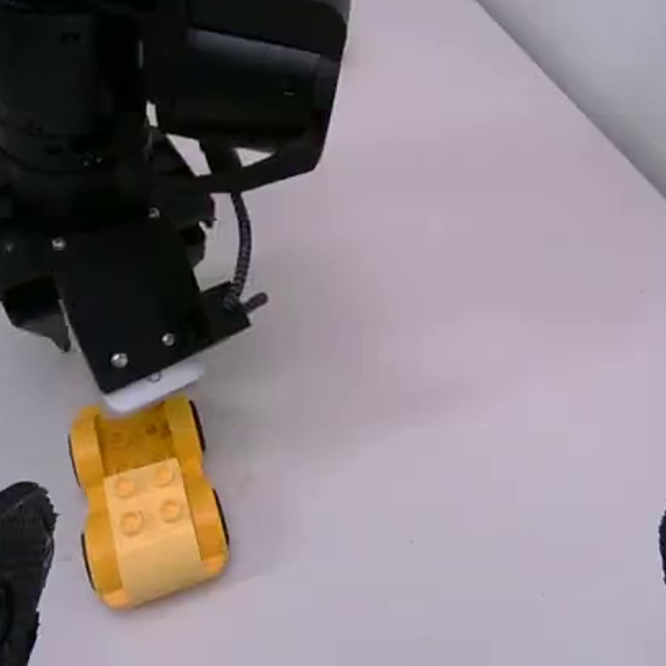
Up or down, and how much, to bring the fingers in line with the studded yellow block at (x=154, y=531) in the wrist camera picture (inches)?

down by 5.3

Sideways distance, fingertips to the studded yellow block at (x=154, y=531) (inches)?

left by 3.4

